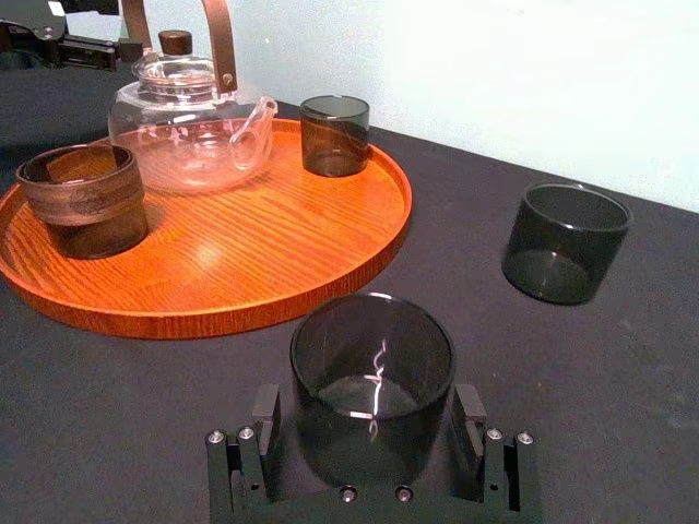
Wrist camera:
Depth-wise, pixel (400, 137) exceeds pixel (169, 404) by 321 millimetres.
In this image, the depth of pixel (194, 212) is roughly 358 millimetres.
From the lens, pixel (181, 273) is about 292 millimetres away.
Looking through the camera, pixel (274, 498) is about 181 millimetres away.
